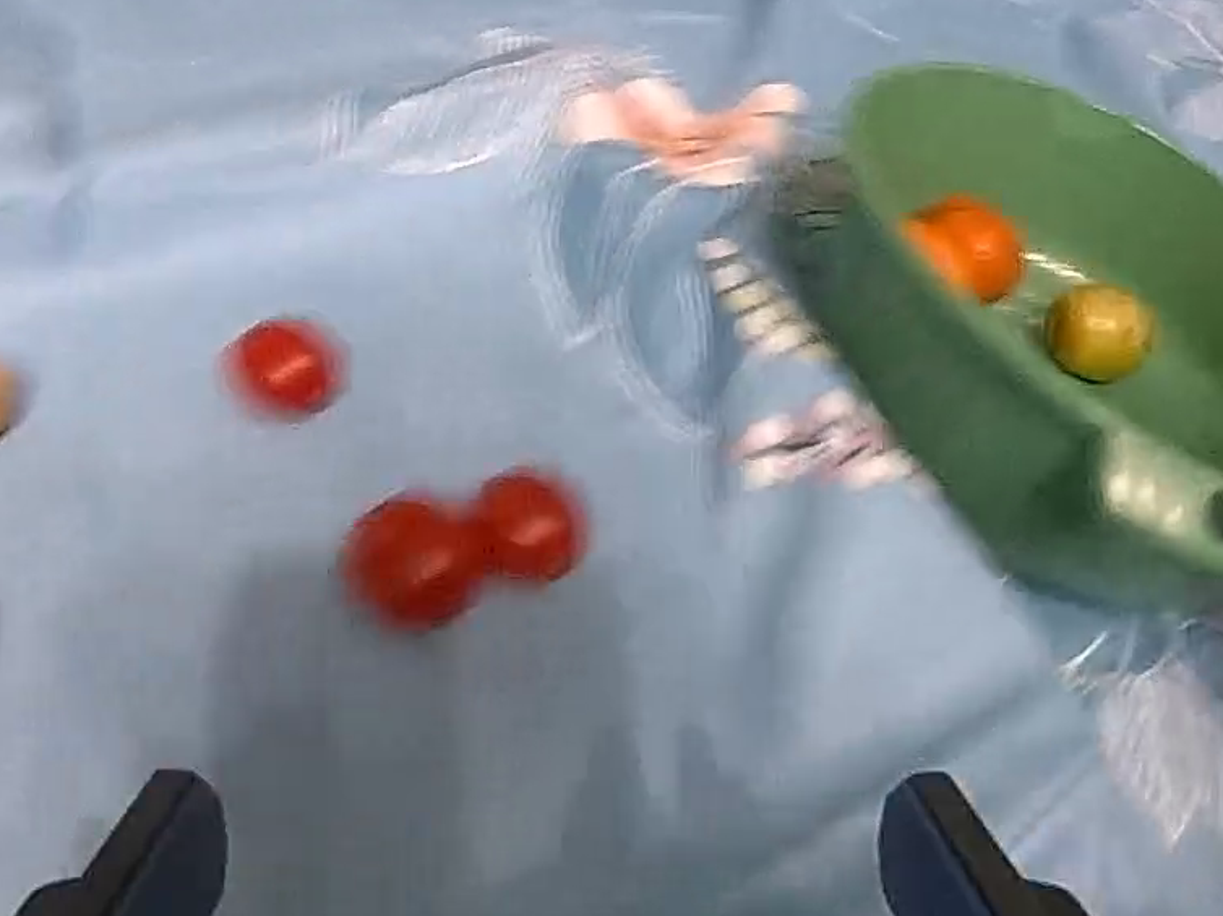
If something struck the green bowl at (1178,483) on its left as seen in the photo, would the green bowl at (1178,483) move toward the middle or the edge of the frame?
the edge
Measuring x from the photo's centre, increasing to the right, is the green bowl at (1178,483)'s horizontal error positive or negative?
positive
